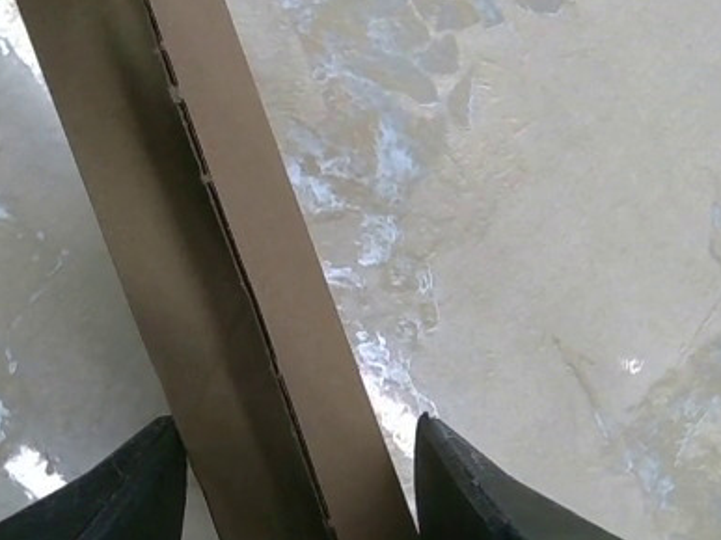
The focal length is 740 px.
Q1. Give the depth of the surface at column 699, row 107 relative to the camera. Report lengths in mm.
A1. 318

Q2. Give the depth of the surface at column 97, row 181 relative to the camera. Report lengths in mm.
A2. 128

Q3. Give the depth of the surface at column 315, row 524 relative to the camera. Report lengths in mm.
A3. 123

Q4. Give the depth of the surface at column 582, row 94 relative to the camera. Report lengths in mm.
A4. 306

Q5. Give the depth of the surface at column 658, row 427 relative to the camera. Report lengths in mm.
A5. 297

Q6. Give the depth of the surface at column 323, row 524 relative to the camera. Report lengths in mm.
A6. 121

